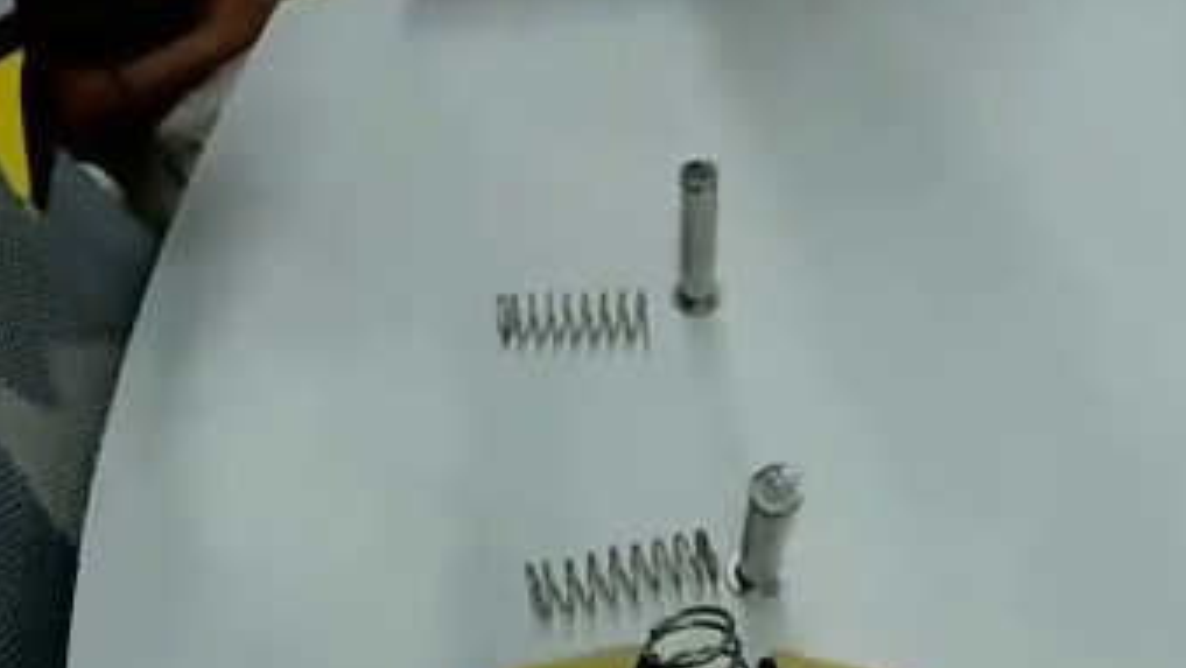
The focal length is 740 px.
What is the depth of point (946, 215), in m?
0.292
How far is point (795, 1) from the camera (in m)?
0.402
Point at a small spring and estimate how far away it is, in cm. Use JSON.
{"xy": [620, 575], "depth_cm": 20.0}
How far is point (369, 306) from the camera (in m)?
0.258
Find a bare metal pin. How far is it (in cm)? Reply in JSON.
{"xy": [701, 180], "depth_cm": 21.4}
